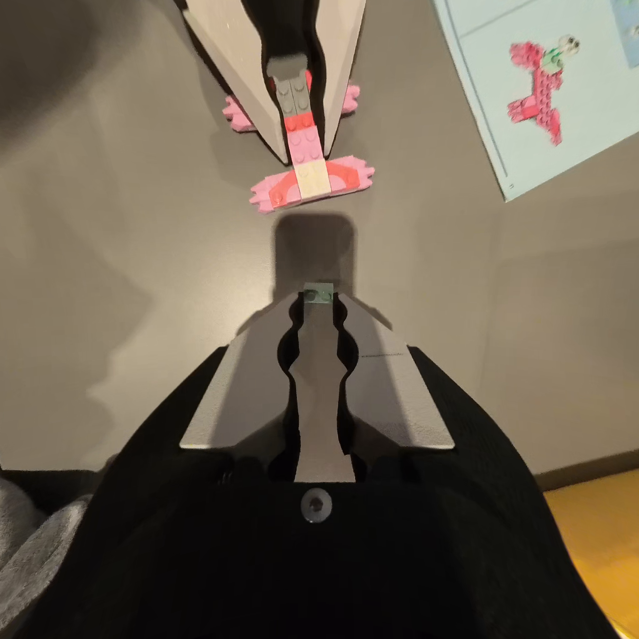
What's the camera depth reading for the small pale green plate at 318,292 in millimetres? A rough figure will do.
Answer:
~147 mm.
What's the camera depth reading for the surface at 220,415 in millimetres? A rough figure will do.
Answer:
~72 mm.
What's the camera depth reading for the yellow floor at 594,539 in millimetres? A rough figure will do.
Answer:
~161 mm.
